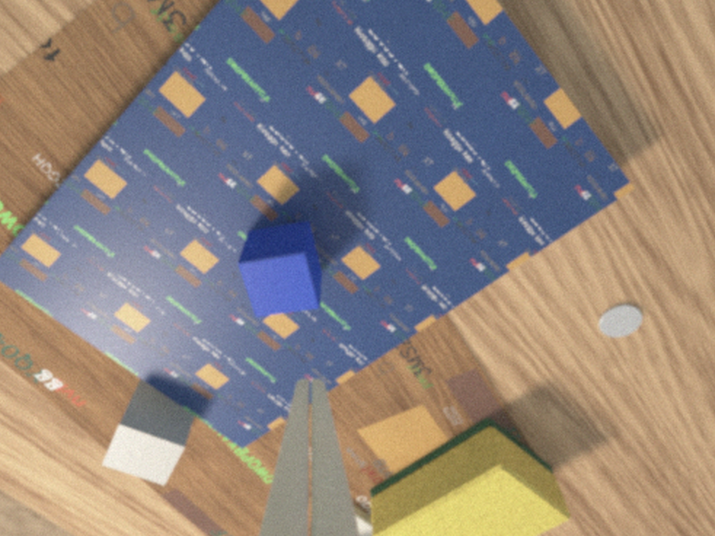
**Question:** Can you tell how far the book at pixel (326, 133) is from the camera? Tell me briefly.
**Answer:** About 21 centimetres from the camera.

**Question:** Can you tell how far the block at pixel (149, 436) is from the camera? Tell me briefly.
**Answer:** About 28 centimetres from the camera.

**Question:** Can you tell how far the coin at pixel (619, 319) is from the camera? Tell me briefly.
**Answer:** About 29 centimetres from the camera.

**Question:** Can you tell how far the cube at pixel (281, 270) is from the camera? Tell me briefly.
**Answer:** About 21 centimetres from the camera.

**Question:** Can you tell how far the sponge at pixel (466, 501) is from the camera? Tell me briefly.
**Answer:** About 31 centimetres from the camera.

**Question:** Can you tell how far the surface at (188, 303) is from the camera? Tell me briefly.
**Answer:** About 26 centimetres from the camera.

**Question:** The surface at (37, 458) is how far from the camera? Answer in a sentence.
**Answer:** I'd estimate 34 centimetres.

